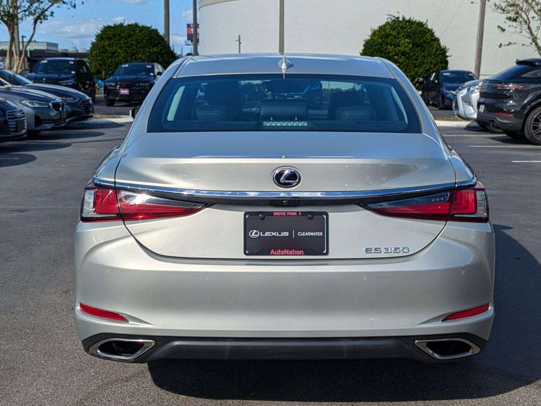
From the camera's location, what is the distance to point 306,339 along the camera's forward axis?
291cm

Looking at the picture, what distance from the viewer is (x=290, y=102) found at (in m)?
3.78

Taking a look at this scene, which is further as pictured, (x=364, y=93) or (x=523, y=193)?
(x=523, y=193)

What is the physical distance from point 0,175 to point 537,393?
8.83m

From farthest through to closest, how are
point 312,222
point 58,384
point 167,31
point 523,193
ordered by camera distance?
point 167,31, point 523,193, point 58,384, point 312,222

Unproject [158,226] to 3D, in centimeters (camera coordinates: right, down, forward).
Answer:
(-45, 9, 292)

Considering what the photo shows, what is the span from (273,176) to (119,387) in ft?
4.64

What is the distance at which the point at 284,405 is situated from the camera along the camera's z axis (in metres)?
3.32

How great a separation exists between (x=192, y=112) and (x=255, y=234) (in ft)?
3.76

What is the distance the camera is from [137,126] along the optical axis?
355 cm

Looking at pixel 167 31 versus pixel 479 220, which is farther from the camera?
pixel 167 31

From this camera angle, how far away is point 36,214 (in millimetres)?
7768

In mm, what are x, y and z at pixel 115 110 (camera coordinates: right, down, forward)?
(-5270, -3144, 25142)

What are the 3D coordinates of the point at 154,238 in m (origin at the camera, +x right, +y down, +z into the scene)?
(-0.46, 0.14, 2.93)

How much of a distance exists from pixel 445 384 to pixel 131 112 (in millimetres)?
2827

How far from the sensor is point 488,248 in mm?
3032

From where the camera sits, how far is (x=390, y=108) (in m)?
3.81

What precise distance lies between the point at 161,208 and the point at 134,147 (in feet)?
1.45

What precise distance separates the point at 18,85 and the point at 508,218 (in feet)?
43.2

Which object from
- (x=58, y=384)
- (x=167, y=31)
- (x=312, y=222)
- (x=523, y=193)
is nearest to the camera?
(x=312, y=222)

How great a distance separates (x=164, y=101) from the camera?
3.78 metres

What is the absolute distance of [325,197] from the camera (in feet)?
9.34

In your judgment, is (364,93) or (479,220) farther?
(364,93)
